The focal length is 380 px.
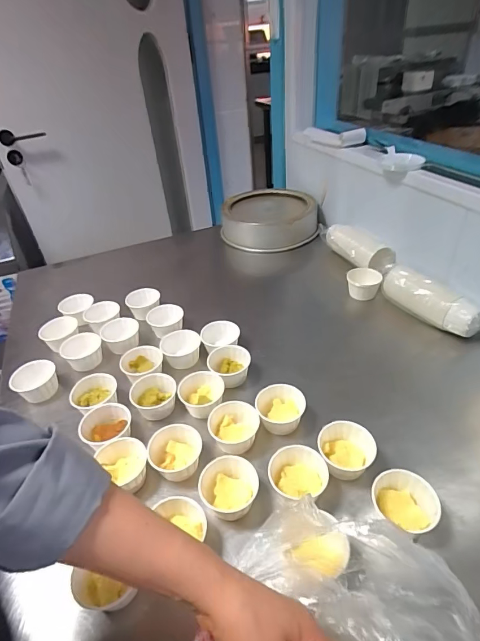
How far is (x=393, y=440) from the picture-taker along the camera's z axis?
1.656 ft

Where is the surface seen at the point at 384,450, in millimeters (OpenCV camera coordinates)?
(189, 170, 497)

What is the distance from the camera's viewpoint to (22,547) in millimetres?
246

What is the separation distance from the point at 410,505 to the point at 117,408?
0.39 metres

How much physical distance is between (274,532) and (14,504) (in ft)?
0.68

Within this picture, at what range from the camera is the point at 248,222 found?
3.090 feet

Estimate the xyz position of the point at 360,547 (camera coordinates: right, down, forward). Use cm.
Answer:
(11.1, 21.0, 35.1)

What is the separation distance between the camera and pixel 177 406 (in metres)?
0.57

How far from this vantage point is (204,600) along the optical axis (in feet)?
0.87

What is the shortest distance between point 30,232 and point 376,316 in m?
1.44

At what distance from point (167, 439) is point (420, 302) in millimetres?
481

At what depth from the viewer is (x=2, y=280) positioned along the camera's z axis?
50.92 inches

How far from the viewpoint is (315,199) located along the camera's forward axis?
1.02 meters

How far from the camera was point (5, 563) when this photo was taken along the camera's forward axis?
0.25 m

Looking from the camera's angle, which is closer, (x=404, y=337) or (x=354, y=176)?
(x=404, y=337)

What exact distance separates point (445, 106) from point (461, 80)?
32.5 cm

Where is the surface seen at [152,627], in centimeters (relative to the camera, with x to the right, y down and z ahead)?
(-8.6, 29.9, 37.0)

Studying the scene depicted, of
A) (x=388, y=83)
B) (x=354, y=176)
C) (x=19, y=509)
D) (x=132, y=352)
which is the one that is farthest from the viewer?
(x=388, y=83)

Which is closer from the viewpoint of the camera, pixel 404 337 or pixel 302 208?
pixel 404 337

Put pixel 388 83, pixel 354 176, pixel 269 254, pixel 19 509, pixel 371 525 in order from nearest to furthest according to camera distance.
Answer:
pixel 19 509 < pixel 371 525 < pixel 354 176 < pixel 269 254 < pixel 388 83

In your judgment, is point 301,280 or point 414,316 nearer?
point 414,316

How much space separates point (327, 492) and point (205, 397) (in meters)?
0.21

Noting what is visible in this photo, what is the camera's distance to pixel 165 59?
181.5 cm
